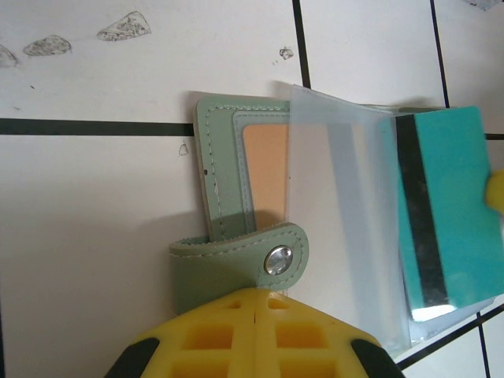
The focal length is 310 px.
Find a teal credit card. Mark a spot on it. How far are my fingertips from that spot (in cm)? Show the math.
Where the fingertips would meet: pixel (255, 304), depth ≈ 9.4 cm
Teal credit card: pixel (450, 238), depth ≈ 13.3 cm
Forward = object depth - fingertip depth = 13.3 - 9.4 = 3.9 cm
Right of the fingertips ≈ 8.5 cm
Down from the fingertips ≈ -1.4 cm
Straight-line distance = √(forward² + right² + down²) = √(3.9² + 8.5² + (-1.4)²) = 9.5 cm
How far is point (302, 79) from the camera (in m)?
0.119
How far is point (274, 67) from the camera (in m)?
0.113
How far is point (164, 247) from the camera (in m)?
0.087
